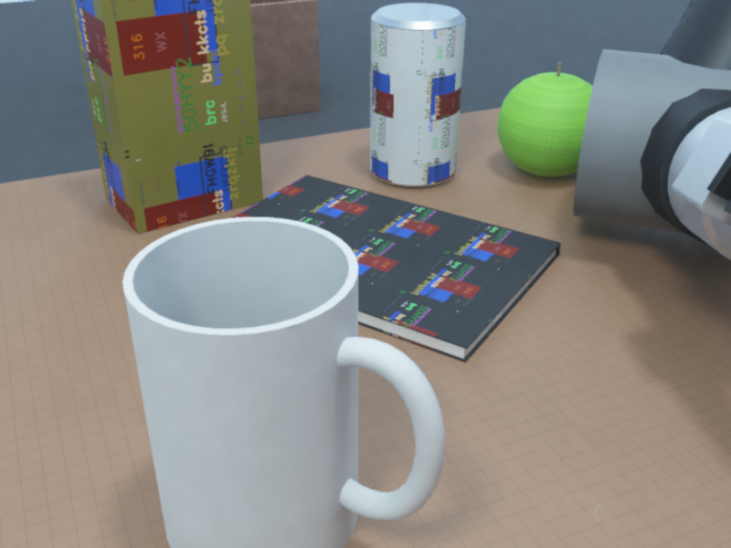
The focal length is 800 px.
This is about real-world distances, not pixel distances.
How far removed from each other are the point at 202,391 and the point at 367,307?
0.199 metres

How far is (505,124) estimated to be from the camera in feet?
1.949

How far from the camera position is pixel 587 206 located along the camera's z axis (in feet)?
1.608

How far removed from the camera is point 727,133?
1.156 feet

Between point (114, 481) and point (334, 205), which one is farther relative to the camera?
point (334, 205)

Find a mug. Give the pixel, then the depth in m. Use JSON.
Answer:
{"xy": [266, 388], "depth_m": 0.248}

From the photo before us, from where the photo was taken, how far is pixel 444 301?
1.458ft

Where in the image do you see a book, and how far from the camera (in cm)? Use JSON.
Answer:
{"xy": [419, 262], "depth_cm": 48.2}

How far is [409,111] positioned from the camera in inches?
22.18

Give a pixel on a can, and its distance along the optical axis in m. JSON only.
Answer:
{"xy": [415, 93], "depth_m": 0.556}

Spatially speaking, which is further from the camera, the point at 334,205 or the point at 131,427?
the point at 334,205

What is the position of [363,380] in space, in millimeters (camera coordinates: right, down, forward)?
(-1, 53, 399)

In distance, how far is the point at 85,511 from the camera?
32.5cm

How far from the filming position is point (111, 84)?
48.6cm

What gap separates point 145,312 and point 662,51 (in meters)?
0.389

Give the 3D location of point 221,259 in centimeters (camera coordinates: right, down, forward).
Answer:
(-5.5, -0.5, 30.5)

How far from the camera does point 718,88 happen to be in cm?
44.9

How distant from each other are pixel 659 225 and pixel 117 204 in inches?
14.03

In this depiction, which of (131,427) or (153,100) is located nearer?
(131,427)

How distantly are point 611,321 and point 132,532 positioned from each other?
273mm
